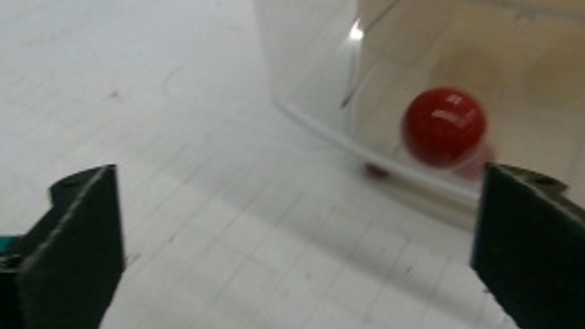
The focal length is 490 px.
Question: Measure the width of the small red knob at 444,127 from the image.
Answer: 3.1 centimetres

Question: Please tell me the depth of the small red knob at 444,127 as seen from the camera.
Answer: 18.5 centimetres

